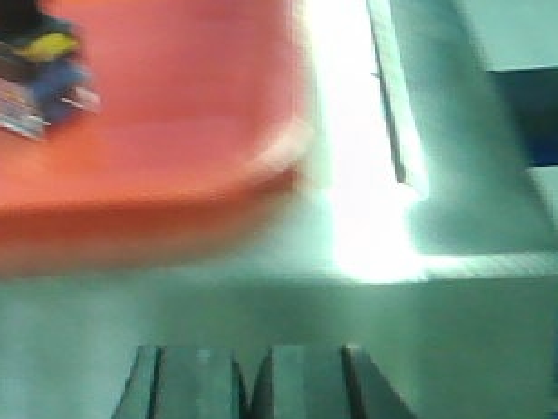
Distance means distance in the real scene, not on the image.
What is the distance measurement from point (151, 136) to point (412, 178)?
0.381ft

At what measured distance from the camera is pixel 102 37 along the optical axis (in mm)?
427

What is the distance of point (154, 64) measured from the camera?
0.393m

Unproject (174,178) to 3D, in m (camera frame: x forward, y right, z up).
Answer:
(0.241, -0.028, 0.008)

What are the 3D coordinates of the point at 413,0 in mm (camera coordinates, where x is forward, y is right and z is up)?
(366, 55, 85)

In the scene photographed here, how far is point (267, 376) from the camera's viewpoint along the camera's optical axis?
108 mm

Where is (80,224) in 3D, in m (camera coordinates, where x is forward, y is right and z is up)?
(0.241, -0.054, -0.004)

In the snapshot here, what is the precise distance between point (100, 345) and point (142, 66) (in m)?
0.180

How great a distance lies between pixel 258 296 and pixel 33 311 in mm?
61

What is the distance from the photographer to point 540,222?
0.231m

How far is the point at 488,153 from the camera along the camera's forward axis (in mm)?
260

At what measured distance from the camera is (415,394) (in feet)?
0.808

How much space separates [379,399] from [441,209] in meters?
0.145

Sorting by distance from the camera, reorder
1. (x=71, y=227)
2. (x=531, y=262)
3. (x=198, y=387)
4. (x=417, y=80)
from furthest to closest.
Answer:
1. (x=417, y=80)
2. (x=71, y=227)
3. (x=531, y=262)
4. (x=198, y=387)

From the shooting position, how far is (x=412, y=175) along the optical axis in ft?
0.847

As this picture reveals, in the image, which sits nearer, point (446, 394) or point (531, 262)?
point (531, 262)

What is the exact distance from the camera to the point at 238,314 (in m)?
0.232

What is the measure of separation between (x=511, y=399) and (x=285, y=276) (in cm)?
7.1

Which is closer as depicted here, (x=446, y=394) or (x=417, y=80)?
(x=446, y=394)

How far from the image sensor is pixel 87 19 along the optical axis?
1.477ft

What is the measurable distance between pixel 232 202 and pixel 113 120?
4.76 inches

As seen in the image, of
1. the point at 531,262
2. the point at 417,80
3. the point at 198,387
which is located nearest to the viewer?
the point at 198,387

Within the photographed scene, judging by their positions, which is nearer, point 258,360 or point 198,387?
point 198,387
